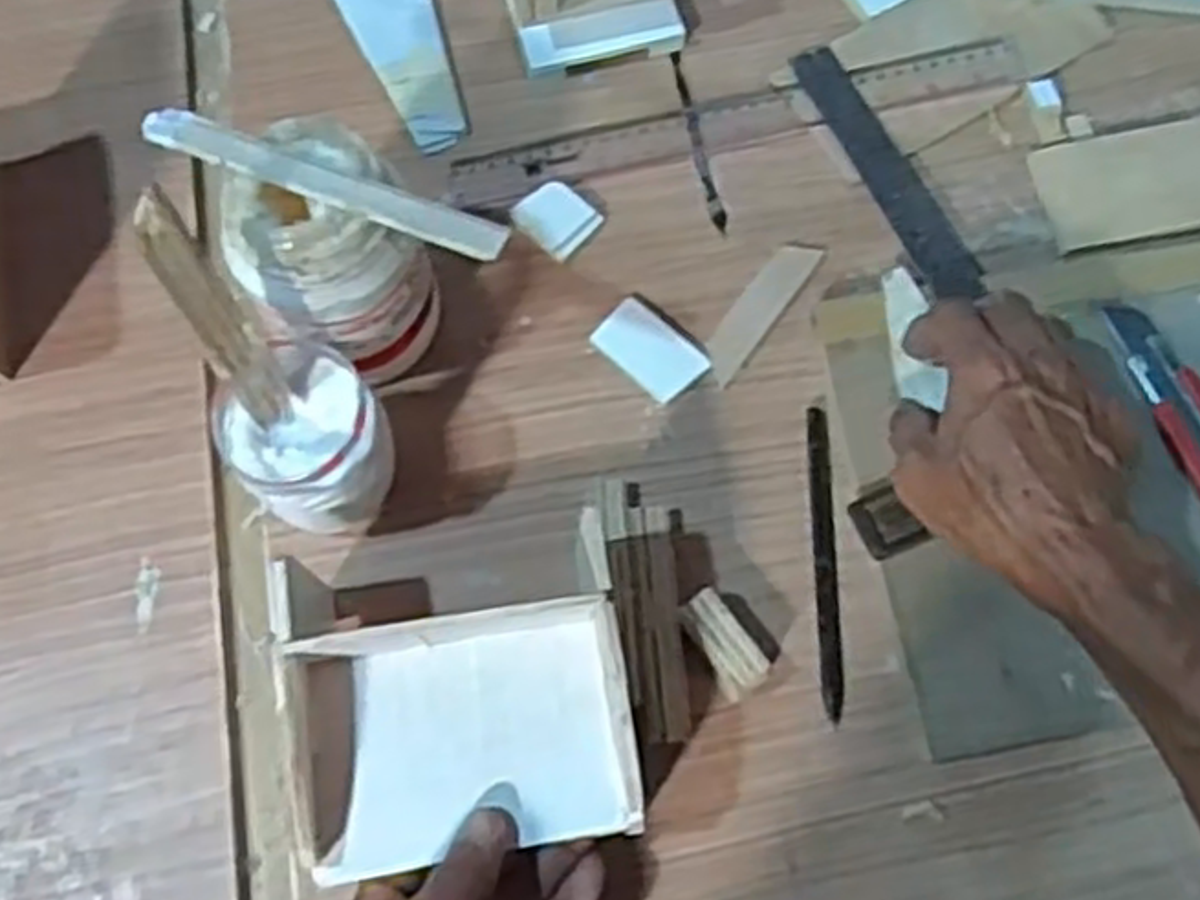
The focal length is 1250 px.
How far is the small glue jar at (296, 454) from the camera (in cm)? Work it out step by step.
Edge pixels: (314, 348), (315, 534)
True span parallel to the image plane ≈ 8.0 cm
Span in pixels = √((315 - 314)² + (534 - 348)²) = 186 px
Depth = focal length · true span / span in pixels = 1250 · 8.0 / 186 = 53.8 cm
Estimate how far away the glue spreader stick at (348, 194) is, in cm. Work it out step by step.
Edge pixels: (144, 117), (506, 248)
True span parallel to the image plane ≈ 14.9 cm
Span in pixels = √((506 - 144)² + (248 - 117)²) = 385 px
Depth = focal length · true span / span in pixels = 1250 · 14.9 / 385 = 48.4 cm
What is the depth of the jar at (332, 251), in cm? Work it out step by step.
Edge pixels: (263, 129), (390, 383)
True span parallel to the image plane ≈ 12.4 cm
Span in pixels = √((390 - 263)² + (383 - 129)²) = 284 px
Depth = focal length · true span / span in pixels = 1250 · 12.4 / 284 = 54.6 cm
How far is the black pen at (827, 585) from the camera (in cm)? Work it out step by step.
Edge pixels: (815, 404), (835, 725)
True span parallel to the image plane ≈ 14.3 cm
Span in pixels = √((835 - 815)² + (725 - 404)²) = 322 px
Depth = focal length · true span / span in pixels = 1250 · 14.3 / 322 = 55.5 cm
